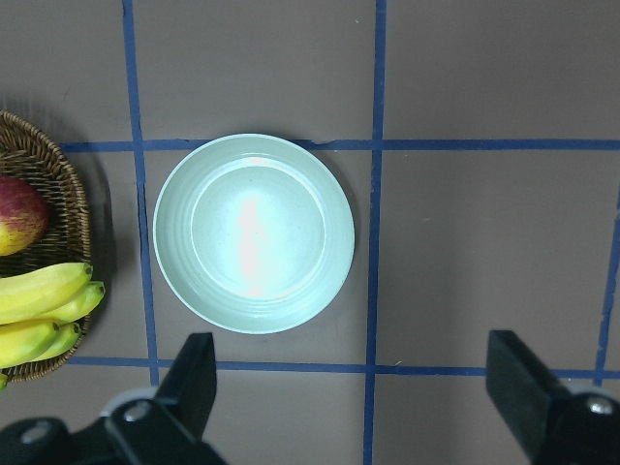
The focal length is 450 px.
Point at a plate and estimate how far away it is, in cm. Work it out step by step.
Position in the image: (255, 234)
Opposite edges: (153, 233), (354, 233)
Span in the image = 354 − 153 = 201 px
Actual span ≈ 19.5 cm
Distance = focal length × actual span ÷ span in the image = 450 × 19.5 ÷ 201 = 43.7 cm
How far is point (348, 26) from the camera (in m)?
0.418
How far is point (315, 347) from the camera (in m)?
0.481
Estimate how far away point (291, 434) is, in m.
0.503
